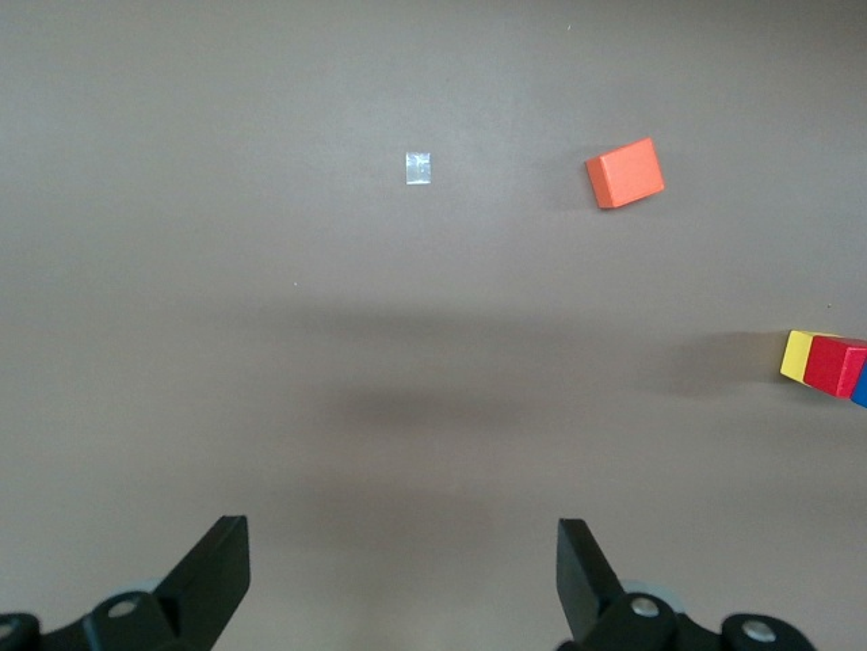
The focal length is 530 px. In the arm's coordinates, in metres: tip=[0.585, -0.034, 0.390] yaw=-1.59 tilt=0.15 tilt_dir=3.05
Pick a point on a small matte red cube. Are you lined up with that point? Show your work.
Small matte red cube: at (625, 175)
Spot straight below the gripper: (431, 302)
Offset right in the picture ~ 0.180 m
Offset up in the picture ~ 0.122 m
Picture right, in the arm's axes = (cos(yaw), sin(yaw)) = (cos(-1.59), sin(-1.59)) = (-0.019, -1.000)
Picture up, in the arm's axes = (-sin(yaw), cos(yaw)) = (1.000, -0.019)
Move = offset right * picture right + offset up * picture up = 0.180 * (-0.019, -1.000) + 0.122 * (1.000, -0.019) = (0.119, -0.182) m
Goal = tip + move = (0.585, -0.034) + (0.119, -0.182) = (0.704, -0.216) m
Length of the move = sqrt(0.119**2 + (-0.182)**2) = 0.217 m
Lined up (within 0.02 m)? 0.217 >= 0.02, so no
